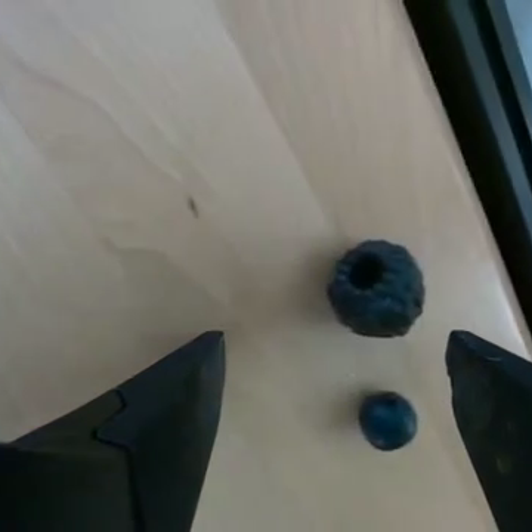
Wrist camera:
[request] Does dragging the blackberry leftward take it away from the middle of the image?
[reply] no
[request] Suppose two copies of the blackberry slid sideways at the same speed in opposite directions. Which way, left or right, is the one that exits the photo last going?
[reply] left
